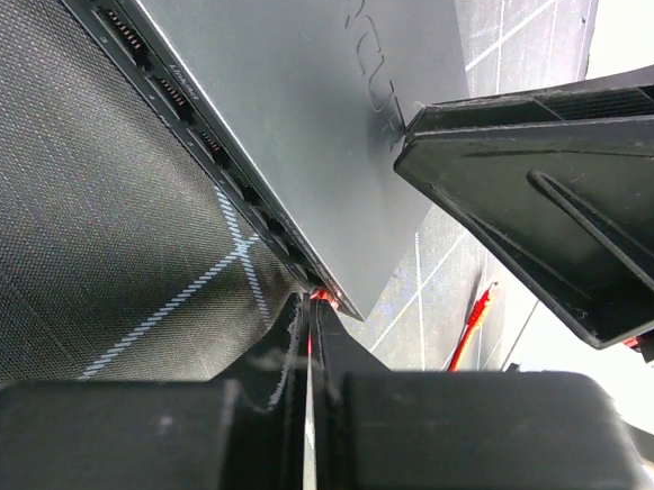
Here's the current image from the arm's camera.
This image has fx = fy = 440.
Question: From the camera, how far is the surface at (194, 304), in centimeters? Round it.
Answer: about 13 centimeters

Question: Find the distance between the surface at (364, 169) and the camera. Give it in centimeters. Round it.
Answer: about 13 centimeters

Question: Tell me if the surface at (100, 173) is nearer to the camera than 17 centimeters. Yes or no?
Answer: yes

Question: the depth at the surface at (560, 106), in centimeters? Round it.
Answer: about 13 centimeters

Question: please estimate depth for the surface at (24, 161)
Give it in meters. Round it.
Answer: about 0.08 meters

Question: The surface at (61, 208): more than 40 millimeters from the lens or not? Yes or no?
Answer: yes

